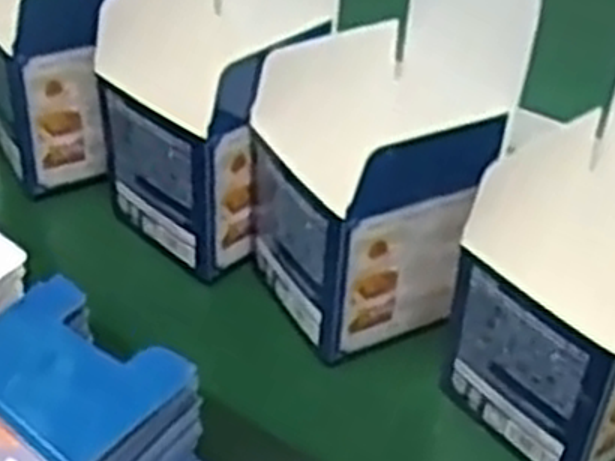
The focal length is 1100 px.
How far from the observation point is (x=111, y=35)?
0.539 meters

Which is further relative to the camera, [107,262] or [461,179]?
[107,262]

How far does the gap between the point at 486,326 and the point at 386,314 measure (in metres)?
0.064

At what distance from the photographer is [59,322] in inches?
16.78

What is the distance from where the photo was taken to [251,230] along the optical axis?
0.559 meters

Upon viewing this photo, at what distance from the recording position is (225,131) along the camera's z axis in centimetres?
51.2

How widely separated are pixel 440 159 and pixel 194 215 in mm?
132

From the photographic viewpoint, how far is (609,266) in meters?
0.441

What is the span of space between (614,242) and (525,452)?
10.2cm

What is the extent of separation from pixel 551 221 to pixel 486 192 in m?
0.029

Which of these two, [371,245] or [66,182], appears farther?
[66,182]

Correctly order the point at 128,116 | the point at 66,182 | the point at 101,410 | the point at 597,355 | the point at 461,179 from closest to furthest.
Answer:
the point at 101,410 < the point at 597,355 < the point at 461,179 < the point at 128,116 < the point at 66,182

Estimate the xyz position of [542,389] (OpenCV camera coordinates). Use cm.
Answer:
(9.7, 6.6, 46.1)

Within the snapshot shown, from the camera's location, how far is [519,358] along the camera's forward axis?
0.466m

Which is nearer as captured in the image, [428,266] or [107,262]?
[428,266]

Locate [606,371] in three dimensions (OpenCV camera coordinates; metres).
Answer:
(0.115, 0.055, 0.432)

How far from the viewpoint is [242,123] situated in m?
0.516

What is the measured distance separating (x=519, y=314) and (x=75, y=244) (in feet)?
0.950

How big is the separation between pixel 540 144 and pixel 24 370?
0.741 feet

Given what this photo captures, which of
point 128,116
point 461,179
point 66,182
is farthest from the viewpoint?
point 66,182

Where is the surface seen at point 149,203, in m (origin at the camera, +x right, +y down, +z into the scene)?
(-0.081, -0.014, 0.562)

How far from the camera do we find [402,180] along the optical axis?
1.552ft

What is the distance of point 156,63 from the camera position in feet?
1.872
